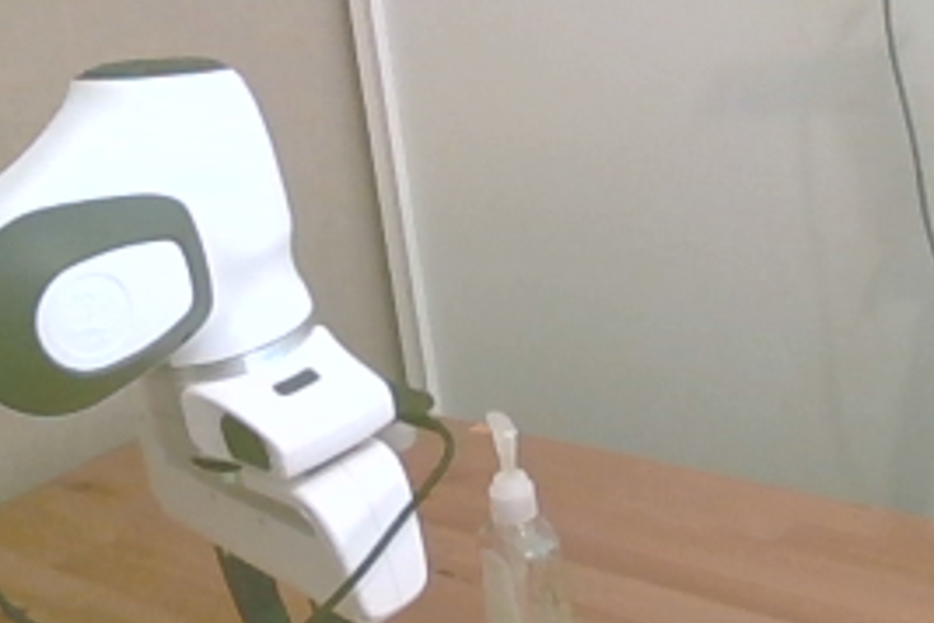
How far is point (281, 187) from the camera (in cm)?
62.7
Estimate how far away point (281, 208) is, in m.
0.624
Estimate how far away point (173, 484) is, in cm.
72.8
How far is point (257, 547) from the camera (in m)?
0.673
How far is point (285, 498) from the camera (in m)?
0.636
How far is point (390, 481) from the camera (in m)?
0.609
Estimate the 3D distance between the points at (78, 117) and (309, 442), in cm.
16.8
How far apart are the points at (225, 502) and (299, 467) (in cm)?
11.4
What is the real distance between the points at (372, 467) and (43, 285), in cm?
16.7
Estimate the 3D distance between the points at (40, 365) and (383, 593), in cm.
18.2
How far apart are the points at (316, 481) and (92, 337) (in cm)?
11.8
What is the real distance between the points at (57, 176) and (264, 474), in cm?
16.1
